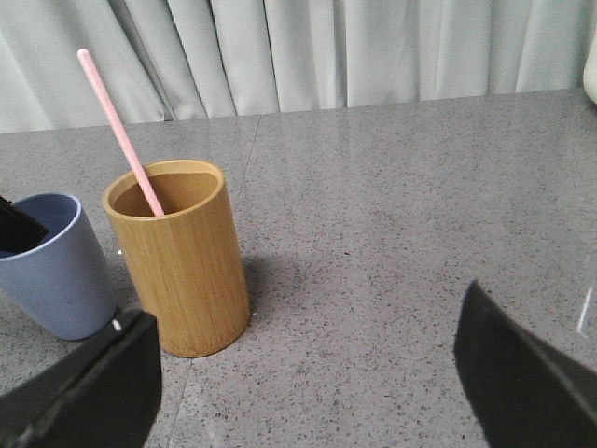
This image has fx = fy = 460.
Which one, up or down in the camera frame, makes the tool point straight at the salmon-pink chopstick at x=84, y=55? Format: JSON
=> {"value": "up"}
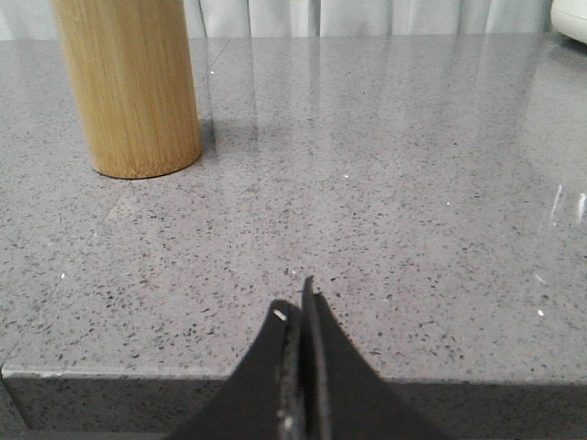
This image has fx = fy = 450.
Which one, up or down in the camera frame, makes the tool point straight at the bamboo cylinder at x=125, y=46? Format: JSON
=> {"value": "up"}
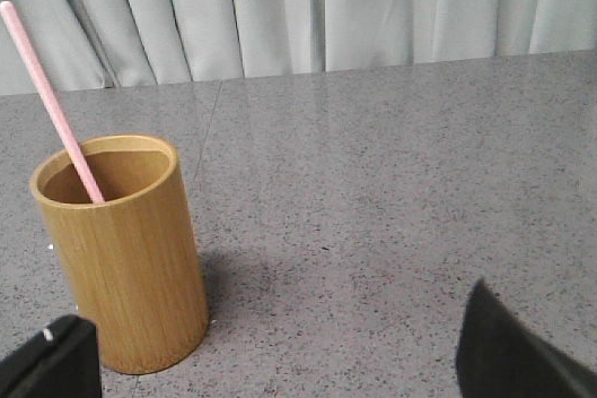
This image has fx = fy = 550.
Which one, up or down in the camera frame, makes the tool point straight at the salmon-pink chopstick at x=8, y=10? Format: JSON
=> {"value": "up"}
